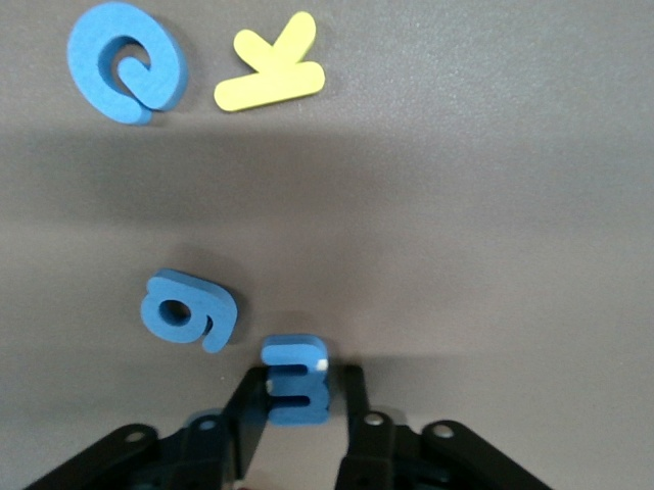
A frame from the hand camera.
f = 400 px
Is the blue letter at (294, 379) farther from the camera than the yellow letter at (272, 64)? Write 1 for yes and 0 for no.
1
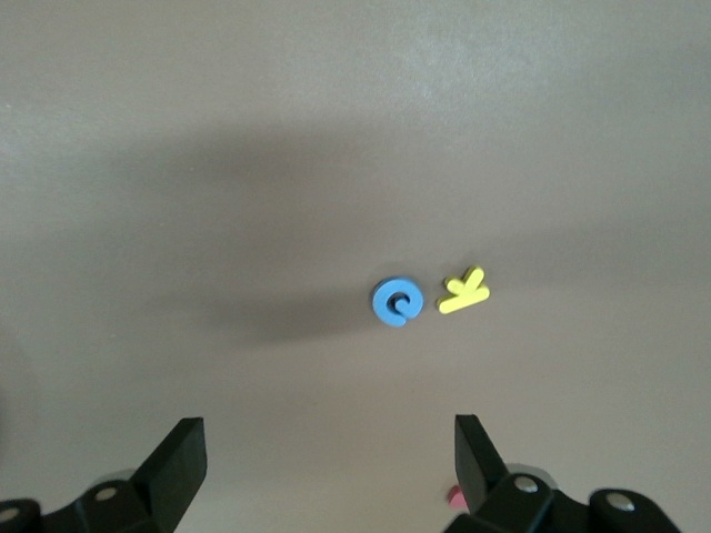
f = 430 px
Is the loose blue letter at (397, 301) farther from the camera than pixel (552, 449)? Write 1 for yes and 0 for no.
0
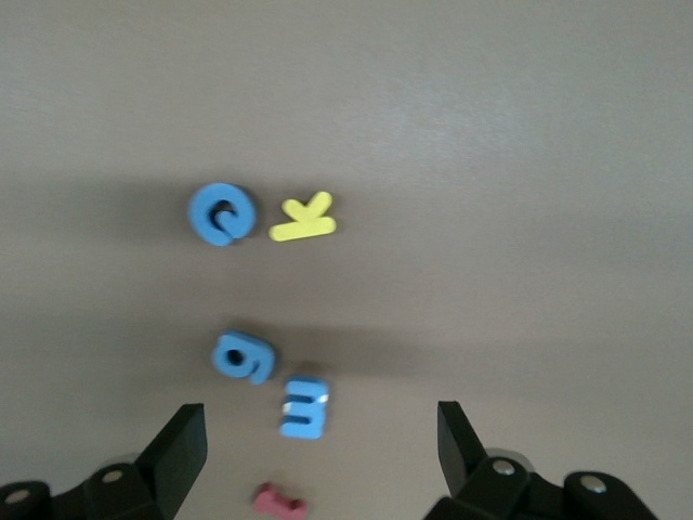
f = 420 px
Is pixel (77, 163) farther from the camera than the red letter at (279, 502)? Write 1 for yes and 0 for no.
0
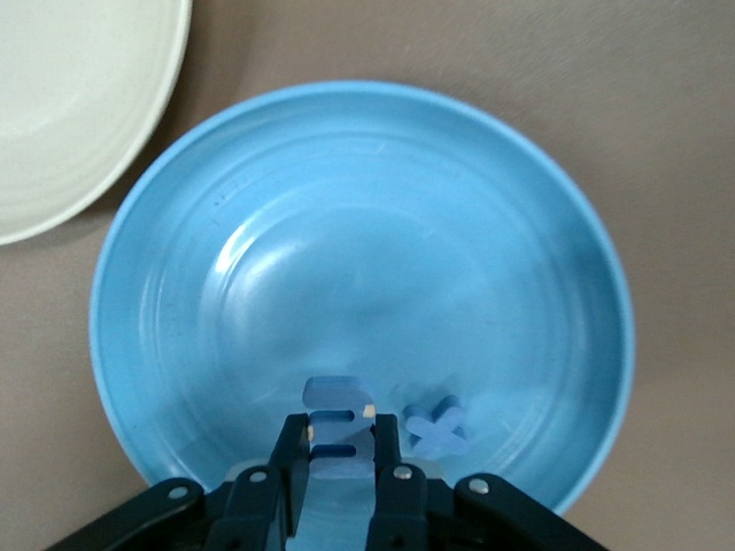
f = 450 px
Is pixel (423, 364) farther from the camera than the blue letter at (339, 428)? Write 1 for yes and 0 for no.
1
